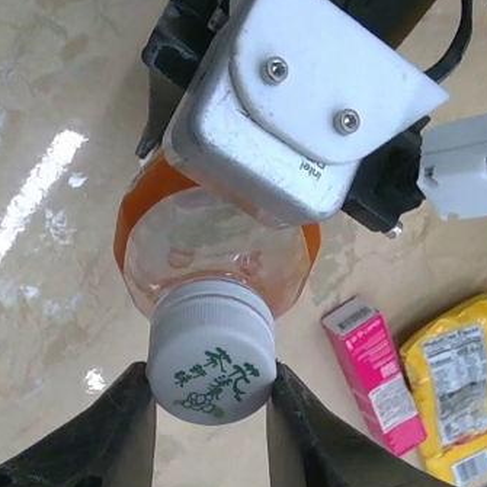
<question>Would choosing the pink packet @ (355, 324) be an error if the request was for whichever of the pink packet @ (355, 324) and the yellow snack packet @ (484, 367) is further right in the image?
A: no
B: yes</question>
<answer>B: yes</answer>
<question>Is the pink packet @ (355, 324) less or more of a hazard to an arm working on the left side of the view than to one on the right?
A: more
B: less</question>
<answer>B: less</answer>
<question>Someone behind the camera is looking at the bottle @ (210, 272). Which way should they turn their head to see the yellow snack packet @ (484, 367), left or right?
A: left
B: right</question>
<answer>B: right</answer>
